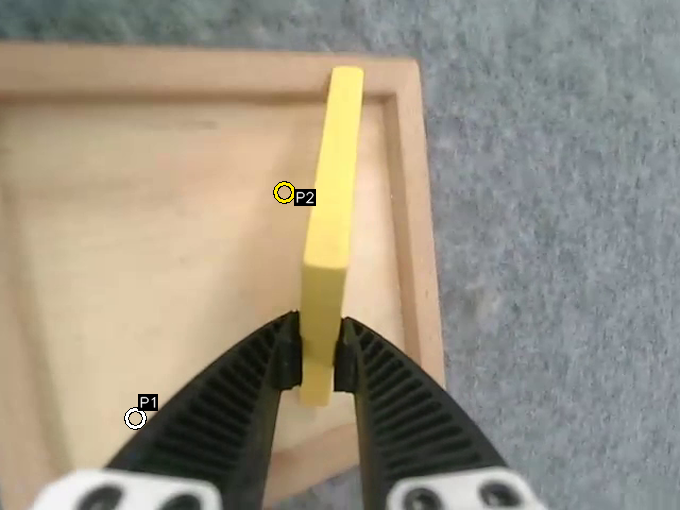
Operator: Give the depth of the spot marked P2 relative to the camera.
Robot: 14.8 cm
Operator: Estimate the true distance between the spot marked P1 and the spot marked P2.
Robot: 7.5 cm
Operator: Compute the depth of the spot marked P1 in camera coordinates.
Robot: 12.8 cm
